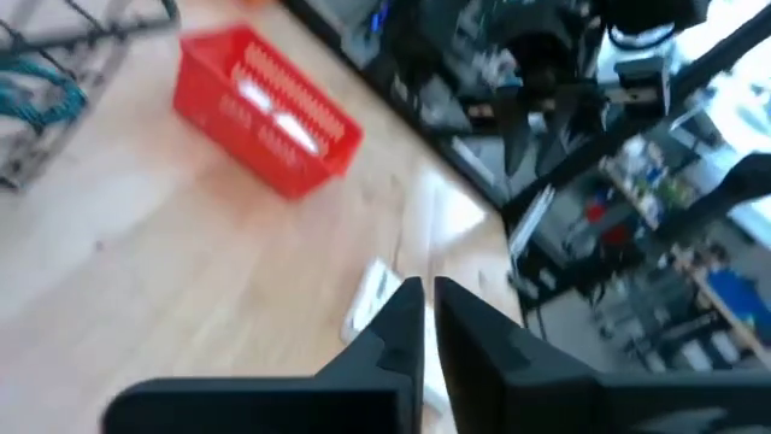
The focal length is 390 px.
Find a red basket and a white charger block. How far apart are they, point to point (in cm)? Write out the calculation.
Red basket: at (234, 64), depth ≈ 37.2 cm
White charger block: at (381, 282), depth ≈ 34.1 cm
Difference across the image ≈ 24.8 cm
Depth difference = 37.2 - 34.1 = 3.1 cm
Distance = sqrt(difference across the image^2 + depth difference^2) = sqrt(24.8^2 + 3.1^2) = 25.0 cm
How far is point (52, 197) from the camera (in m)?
0.204
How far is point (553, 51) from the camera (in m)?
0.335
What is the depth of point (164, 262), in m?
0.226
